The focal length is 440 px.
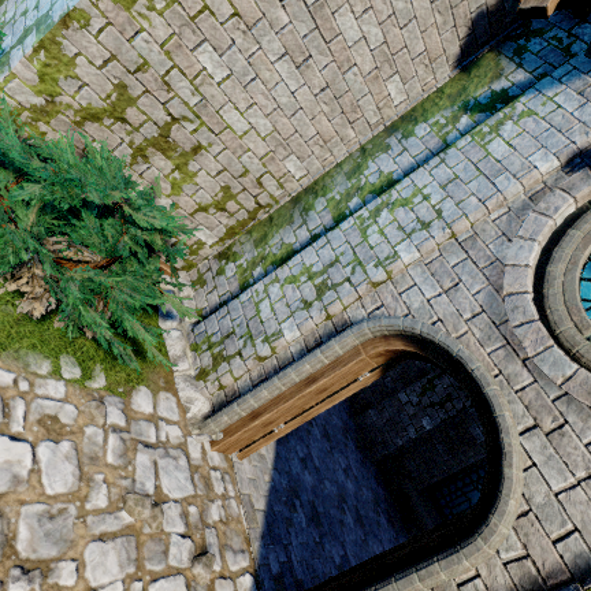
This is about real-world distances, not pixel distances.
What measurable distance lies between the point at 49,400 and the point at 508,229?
14.2 ft

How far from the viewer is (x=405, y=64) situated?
5124 millimetres

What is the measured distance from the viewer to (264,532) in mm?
4743

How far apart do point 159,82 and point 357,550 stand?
257 inches

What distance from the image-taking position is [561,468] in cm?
306

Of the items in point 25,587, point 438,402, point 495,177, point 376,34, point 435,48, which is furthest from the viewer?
point 438,402

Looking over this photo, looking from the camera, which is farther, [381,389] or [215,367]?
[381,389]

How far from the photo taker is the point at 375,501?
7998 mm

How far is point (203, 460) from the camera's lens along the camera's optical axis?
465 cm

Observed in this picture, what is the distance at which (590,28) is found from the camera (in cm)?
465

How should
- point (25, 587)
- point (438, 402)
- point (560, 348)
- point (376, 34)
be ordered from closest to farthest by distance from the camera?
point (25, 587) < point (560, 348) < point (376, 34) < point (438, 402)

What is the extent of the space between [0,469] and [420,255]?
3903 mm

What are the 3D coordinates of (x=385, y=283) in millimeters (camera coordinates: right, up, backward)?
(938, 115, -4509)

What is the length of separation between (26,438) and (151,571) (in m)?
1.41

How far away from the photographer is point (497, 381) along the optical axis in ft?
11.6

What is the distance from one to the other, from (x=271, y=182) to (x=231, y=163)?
23.8 inches

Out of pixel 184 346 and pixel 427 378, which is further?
pixel 427 378

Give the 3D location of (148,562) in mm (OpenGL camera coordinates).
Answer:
(-1158, -2123, -3446)

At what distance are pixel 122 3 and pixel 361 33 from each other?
234 centimetres

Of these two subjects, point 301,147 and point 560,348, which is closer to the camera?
point 560,348

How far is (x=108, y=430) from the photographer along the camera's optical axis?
13.0ft

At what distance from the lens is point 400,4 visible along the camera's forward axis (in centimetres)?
462

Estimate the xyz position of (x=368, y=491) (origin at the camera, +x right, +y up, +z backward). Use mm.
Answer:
(1381, -3675, -7988)
